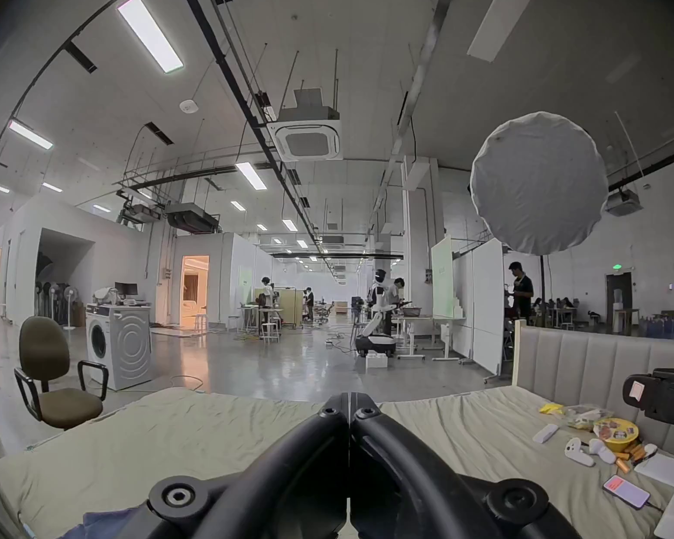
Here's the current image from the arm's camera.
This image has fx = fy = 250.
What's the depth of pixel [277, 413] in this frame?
92.9 centimeters.
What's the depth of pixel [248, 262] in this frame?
778.9 centimeters.
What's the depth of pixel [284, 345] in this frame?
519.3 centimeters.
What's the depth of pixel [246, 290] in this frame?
751.7 centimeters.
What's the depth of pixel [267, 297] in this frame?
654.7 centimeters.
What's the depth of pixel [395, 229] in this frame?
760.7 centimeters.
